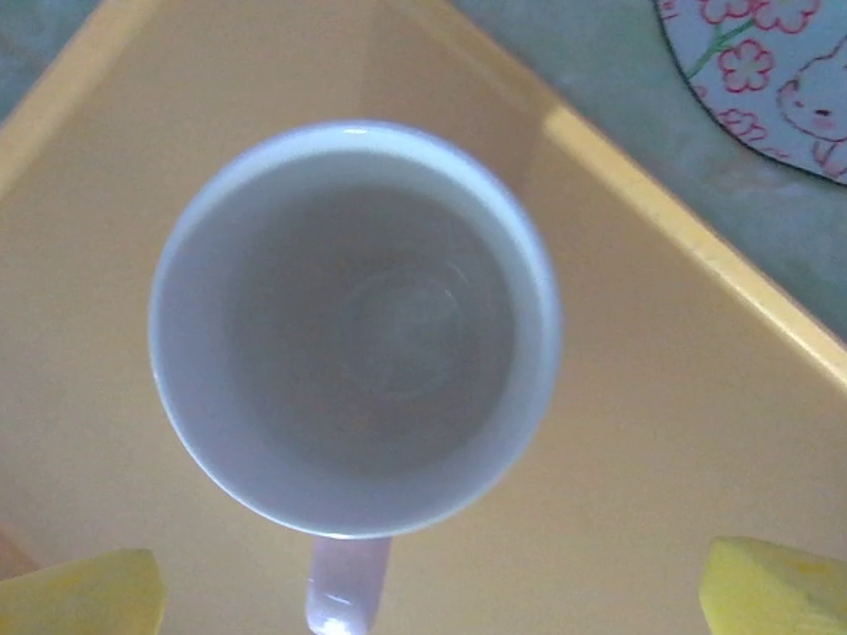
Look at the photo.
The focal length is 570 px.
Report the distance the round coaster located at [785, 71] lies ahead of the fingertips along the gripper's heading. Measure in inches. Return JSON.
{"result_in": 6.2}
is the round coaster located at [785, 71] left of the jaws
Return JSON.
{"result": false}
